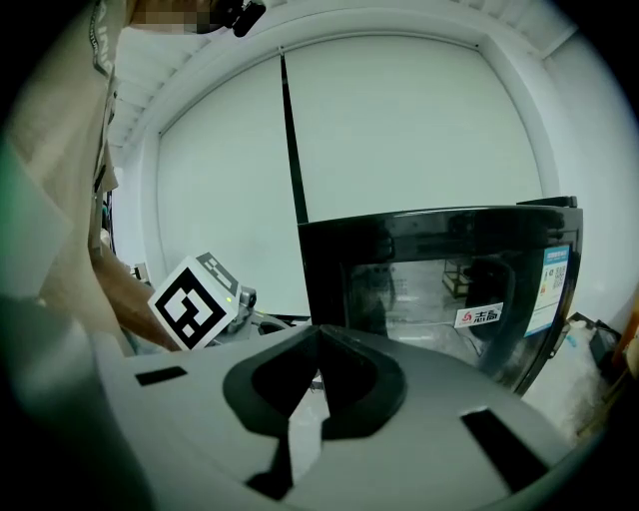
Between pixel <278, 254> and pixel <352, 167>, which is further from where the shot was taken? Tell me briefly. Answer: Measured from the camera, the farther of pixel <352, 167> and pixel <278, 254> is pixel <278, 254>.
Between pixel <408, 165> and pixel <252, 197>, which is further from where the shot was taken? Tell me briefly. Answer: Measured from the camera, the farther of pixel <252, 197> and pixel <408, 165> is pixel <252, 197>.
Between pixel <197, 339> and pixel <281, 232>, which is further from where the shot was taken? Tell me briefly. Answer: Measured from the camera, the farther of pixel <281, 232> and pixel <197, 339> is pixel <281, 232>.
how far away is pixel <252, 197> from pixel <436, 192>
(Unit: centimetres) Tell me briefly. Answer: The distance separating pixel <436, 192> and pixel <252, 197> is roughly 106.9 cm.
Tell me how far into the scene pixel <436, 192> sits, measured from the camera. (Unit: centimetres) Tell me briefly. Answer: From where the picture was taken, pixel <436, 192> is about 65.3 cm away.
